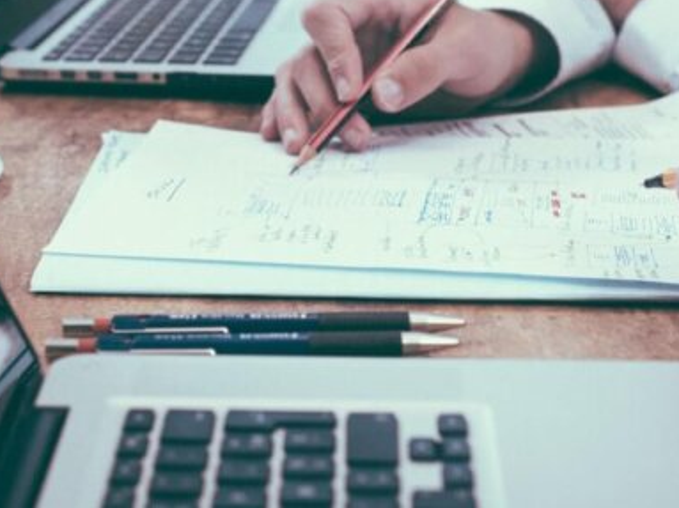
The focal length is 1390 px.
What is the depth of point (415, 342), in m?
0.495
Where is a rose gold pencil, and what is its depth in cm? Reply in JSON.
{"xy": [396, 52], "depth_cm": 64.5}
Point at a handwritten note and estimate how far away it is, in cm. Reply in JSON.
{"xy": [403, 202], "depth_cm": 58.1}
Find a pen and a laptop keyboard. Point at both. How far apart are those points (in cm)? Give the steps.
Pen: at (256, 342), depth ≈ 49.2 cm
Laptop keyboard: at (291, 459), depth ≈ 42.3 cm
Gap in the image plane ≈ 3.1 cm
Depth gap = 49.2 - 42.3 = 6.9 cm
Straight-line distance = √(gap in the image plane² + depth gap²) = √(3.1² + 6.9²) = 7.6 cm
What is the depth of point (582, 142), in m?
0.633
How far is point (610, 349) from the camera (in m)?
0.504
